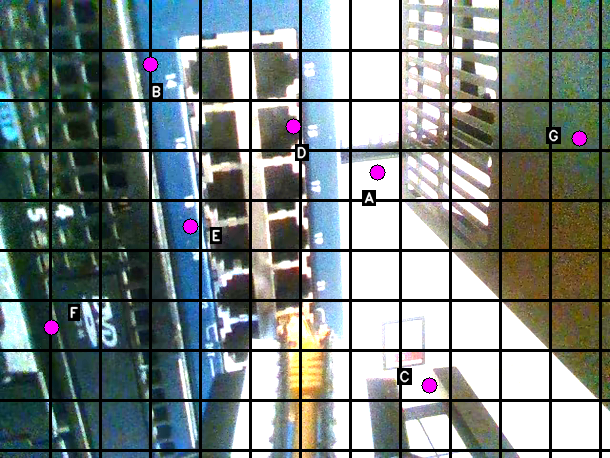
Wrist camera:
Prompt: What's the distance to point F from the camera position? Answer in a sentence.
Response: The z-distance from the camera to point F is 13.1 centimetres.

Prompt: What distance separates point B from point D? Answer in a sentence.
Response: distance from point B to point D is roughly 3.4 centimetres

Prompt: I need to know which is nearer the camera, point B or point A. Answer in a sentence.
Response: Between point A and point B, the nearer to the camera turns out to be point B.

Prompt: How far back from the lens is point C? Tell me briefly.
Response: From the lens, point C is about 451.1 centimetres away.

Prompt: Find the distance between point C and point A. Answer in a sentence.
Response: The distance separating point C and point A is roughly 185.7 centimetres.

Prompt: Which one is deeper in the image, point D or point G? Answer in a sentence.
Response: Depth comparison of point G and point D: the farther is point G.

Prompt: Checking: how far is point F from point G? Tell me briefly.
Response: Point F and point G are 26.2 centimetres apart.

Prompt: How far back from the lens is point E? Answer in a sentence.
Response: The camera sees point E at a depth of 13.9 centimetres.

